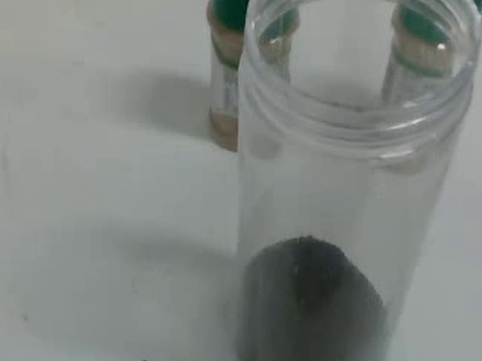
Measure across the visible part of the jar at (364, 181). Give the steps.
Physical size ≈ 6.2 cm
Endpoints: (238, 160), (439, 194)
Size in the image = sqrt((439 - 238)^2 + (194 - 160)^2) = 204 px
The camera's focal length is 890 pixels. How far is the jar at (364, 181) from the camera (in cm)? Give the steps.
Depth = focal length * physical size / size in the image = 890 * 6.2 / 204 = 27.0 cm
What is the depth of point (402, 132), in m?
0.23
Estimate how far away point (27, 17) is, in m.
0.49
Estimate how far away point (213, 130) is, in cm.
44.3
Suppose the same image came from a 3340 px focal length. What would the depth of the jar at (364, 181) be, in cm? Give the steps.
Depth = focal length * physical size / size in the image = 3340 * 6.2 / 204 = 101.5 cm
